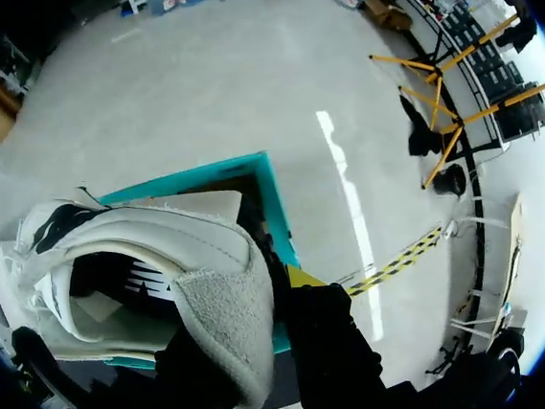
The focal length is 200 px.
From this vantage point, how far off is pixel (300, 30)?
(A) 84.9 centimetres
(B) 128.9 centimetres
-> (B)
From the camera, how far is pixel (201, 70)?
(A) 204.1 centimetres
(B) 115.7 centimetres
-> (B)
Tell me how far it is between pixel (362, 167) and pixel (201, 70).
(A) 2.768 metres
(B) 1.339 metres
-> (B)
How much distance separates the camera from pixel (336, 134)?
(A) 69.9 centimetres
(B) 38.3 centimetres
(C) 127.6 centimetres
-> (C)
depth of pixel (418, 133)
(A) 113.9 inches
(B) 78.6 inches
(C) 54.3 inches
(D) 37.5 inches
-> (C)
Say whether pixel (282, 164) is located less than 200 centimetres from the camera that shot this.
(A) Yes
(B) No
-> (A)
